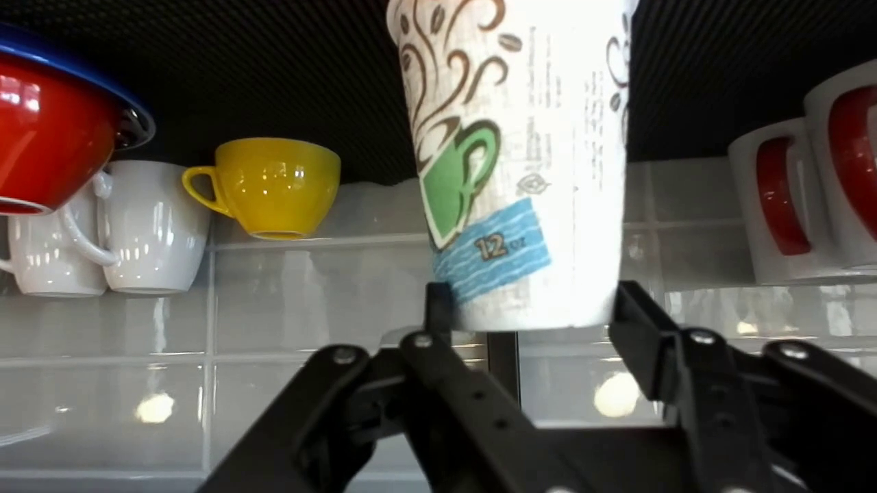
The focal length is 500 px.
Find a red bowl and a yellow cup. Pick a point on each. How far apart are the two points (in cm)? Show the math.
Red bowl: at (47, 129), depth ~ 22.5 cm
Yellow cup: at (281, 184), depth ~ 35.7 cm
Difference across the image ~ 6.3 cm
Depth difference = 35.7 - 22.5 = 13.2 cm
Total distance = sqrt(difference across the image**2 + depth difference**2) = sqrt(6.3**2 + 13.2**2) = 14.6 cm
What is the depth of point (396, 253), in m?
0.450
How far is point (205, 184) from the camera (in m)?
0.388
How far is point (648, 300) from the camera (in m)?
0.149
